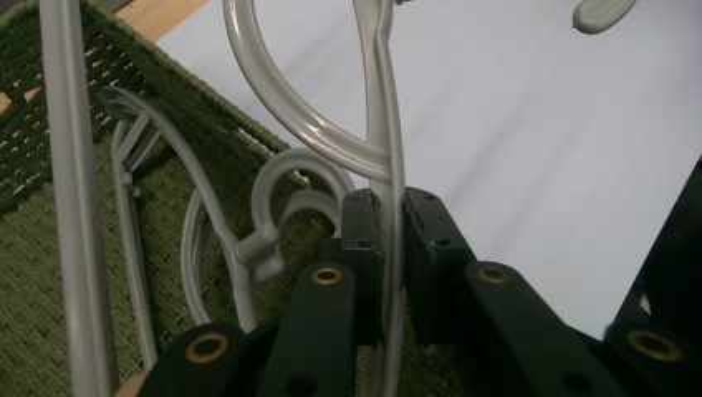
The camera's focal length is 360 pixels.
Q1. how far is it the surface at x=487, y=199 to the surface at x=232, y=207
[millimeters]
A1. ~219 mm

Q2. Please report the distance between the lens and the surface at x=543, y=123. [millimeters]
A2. ~342 mm

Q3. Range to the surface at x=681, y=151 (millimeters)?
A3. ~329 mm

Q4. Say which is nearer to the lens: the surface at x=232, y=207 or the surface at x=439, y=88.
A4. the surface at x=232, y=207

